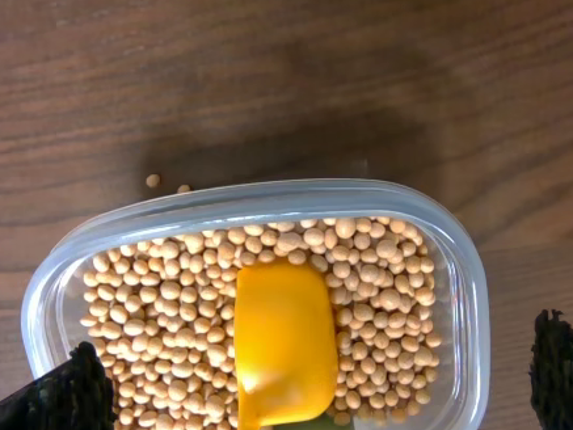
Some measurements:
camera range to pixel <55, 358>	15.5 cm
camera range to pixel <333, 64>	19.4 cm
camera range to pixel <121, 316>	16.5 cm
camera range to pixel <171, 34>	19.3 cm
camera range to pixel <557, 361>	8.0 cm
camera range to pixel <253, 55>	19.4 cm
